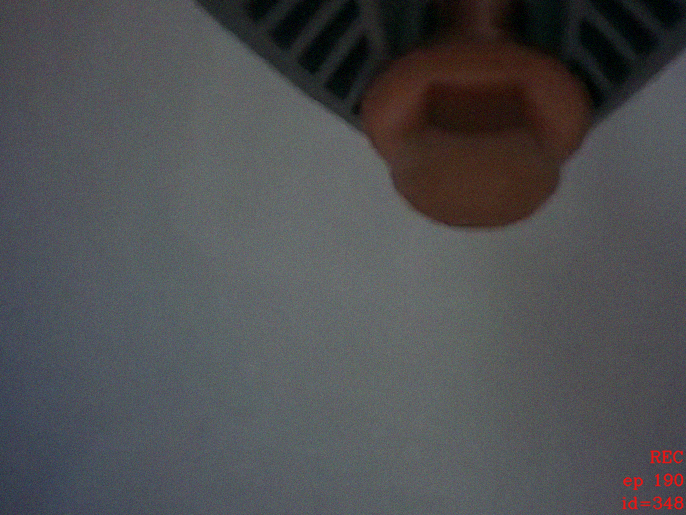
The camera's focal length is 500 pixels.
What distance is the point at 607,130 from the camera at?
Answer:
128 millimeters
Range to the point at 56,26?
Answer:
128 millimeters
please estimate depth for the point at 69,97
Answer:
136 millimeters
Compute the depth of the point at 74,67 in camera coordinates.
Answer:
132 millimeters
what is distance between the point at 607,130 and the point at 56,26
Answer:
143 millimeters
